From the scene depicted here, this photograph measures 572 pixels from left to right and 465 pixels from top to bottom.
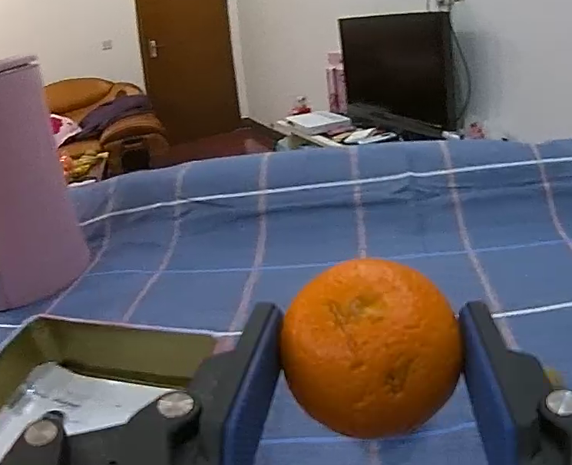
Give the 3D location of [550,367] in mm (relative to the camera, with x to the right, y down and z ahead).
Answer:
(144, 79, 226)

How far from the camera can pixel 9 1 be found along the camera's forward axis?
10.719 feet

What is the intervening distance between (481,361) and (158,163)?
3.390 meters

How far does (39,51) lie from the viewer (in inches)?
139.16

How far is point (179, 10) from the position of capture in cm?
392.0

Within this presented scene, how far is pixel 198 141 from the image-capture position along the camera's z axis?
171.01 inches

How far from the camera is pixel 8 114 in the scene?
34.9 centimetres

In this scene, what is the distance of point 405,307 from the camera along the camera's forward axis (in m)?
0.104

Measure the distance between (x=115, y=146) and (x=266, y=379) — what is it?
322.6 cm

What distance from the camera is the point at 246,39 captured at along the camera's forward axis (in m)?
4.054

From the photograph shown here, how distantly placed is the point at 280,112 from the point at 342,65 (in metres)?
1.542

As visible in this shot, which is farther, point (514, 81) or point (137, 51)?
point (137, 51)

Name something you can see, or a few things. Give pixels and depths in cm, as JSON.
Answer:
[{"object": "blue checked tabletop", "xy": [537, 224], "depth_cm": 37.2}, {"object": "open gold metal tin", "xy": [107, 341], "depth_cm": 26.8}]

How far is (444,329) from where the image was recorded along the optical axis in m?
0.102

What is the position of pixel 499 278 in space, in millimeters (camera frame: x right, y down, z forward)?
(156, 36, 322)

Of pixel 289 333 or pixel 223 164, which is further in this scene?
pixel 223 164

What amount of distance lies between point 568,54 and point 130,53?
372.3cm

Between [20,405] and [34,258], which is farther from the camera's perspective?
[34,258]
